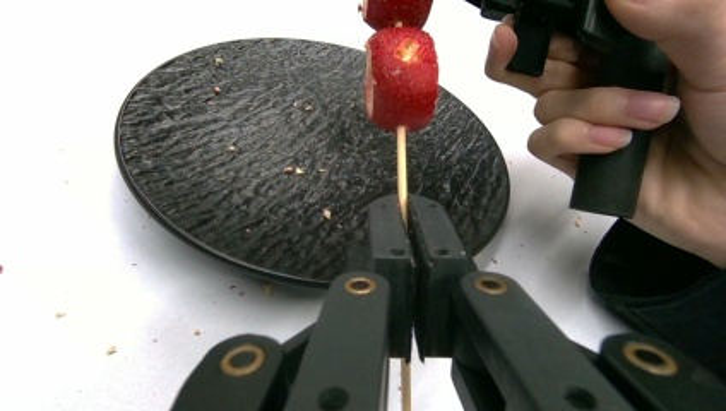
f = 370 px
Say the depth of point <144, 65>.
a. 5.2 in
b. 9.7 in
b.
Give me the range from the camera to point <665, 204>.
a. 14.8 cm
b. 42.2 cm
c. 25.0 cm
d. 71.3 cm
a.
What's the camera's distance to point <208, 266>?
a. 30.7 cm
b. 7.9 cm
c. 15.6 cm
c.
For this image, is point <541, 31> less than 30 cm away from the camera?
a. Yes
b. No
a.
